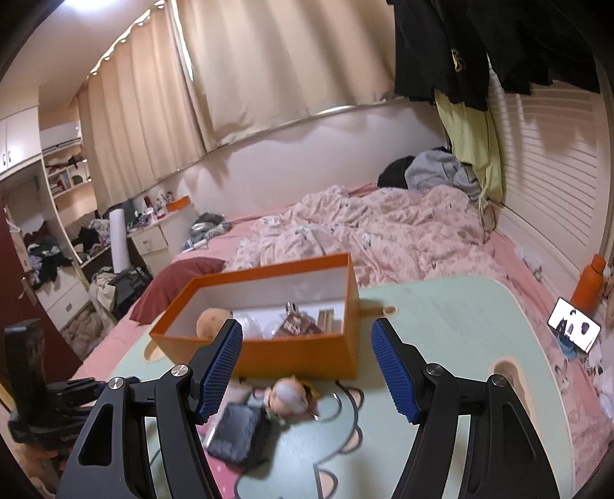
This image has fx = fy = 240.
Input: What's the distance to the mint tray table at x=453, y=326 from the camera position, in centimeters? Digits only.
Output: 20.5
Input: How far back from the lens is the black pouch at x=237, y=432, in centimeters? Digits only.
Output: 14.1
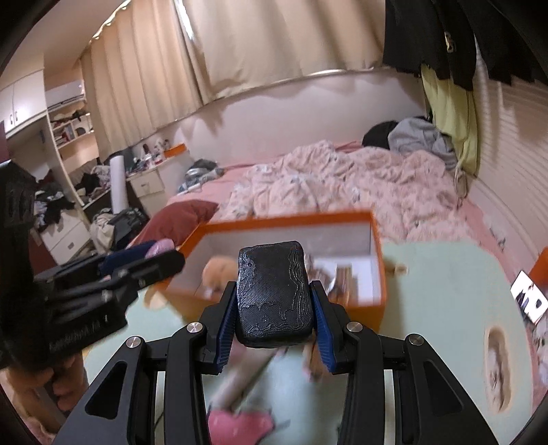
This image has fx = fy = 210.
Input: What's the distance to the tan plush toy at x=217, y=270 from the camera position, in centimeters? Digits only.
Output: 26.3
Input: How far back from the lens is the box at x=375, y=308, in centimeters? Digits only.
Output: 13.1
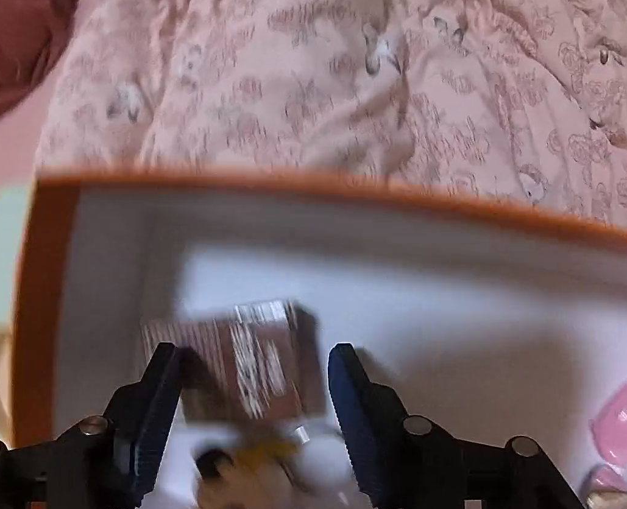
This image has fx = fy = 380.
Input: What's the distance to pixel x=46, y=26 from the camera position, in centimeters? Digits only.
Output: 45.6
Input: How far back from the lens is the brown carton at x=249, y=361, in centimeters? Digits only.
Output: 11.9
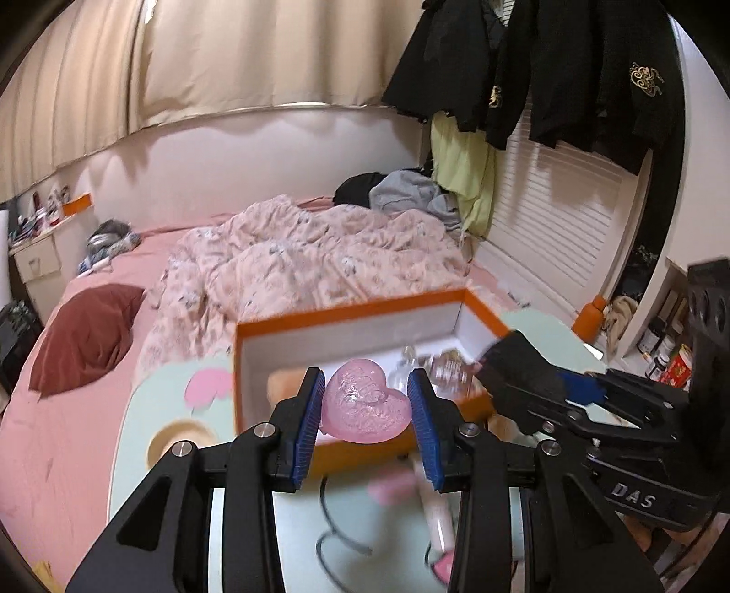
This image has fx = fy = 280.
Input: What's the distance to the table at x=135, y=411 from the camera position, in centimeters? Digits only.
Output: 20.0
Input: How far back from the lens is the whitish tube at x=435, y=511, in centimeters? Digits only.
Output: 14.9
